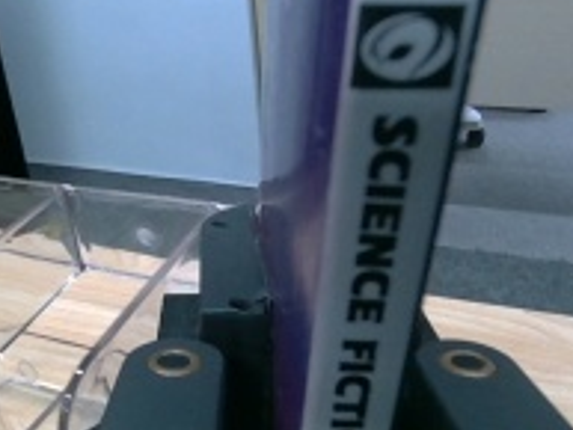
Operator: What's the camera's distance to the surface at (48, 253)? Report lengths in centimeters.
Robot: 30.7
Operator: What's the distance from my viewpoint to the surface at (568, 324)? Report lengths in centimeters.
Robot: 40.3
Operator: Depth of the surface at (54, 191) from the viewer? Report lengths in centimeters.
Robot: 29.8
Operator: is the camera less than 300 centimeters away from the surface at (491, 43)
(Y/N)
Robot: Y.
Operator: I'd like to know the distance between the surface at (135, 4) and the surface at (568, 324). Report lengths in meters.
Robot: 1.377
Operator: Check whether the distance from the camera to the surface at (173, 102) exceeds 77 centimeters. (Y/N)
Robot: Y.
